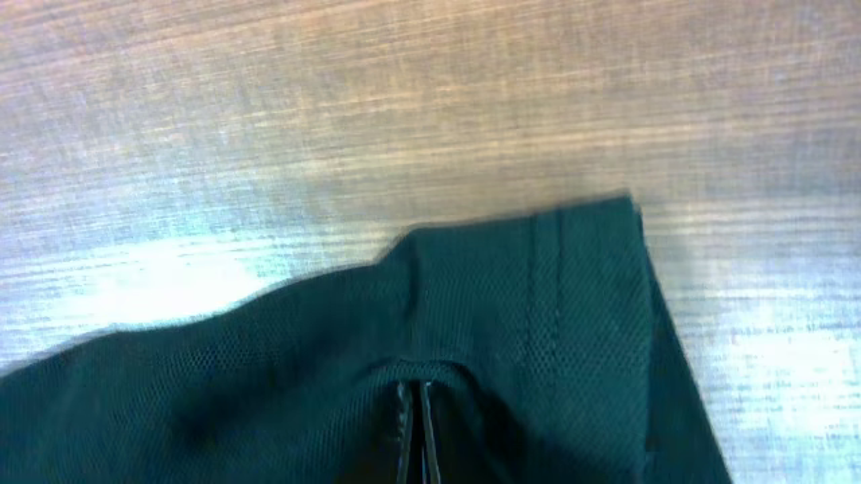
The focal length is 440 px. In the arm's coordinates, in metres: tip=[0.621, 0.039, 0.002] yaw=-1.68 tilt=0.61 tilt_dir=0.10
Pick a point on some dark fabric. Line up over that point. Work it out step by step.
Dark fabric: pixel (506, 309)
Spot straight below the gripper: (430, 395)
Error right in the picture ~ 0.017 m
Error up in the picture ~ 0.019 m
Picture right, in the arm's axes = (cos(yaw), sin(yaw)) = (cos(-1.68), sin(-1.68)) = (-0.109, -0.994)
Picture up, in the arm's axes = (-sin(yaw), cos(yaw)) = (0.994, -0.109)
Move = error right * picture right + error up * picture up = 0.017 * (-0.109, -0.994) + 0.019 * (0.994, -0.109) = (0.017, -0.019) m
New position = tip + move = (0.621, 0.039) + (0.017, -0.019) = (0.638, 0.020) m
Distance to move = sqrt(0.017**2 + (-0.019)**2) = 0.025 m
Lined up to begin with (within 0.02 m)? 0.025 >= 0.02, so no
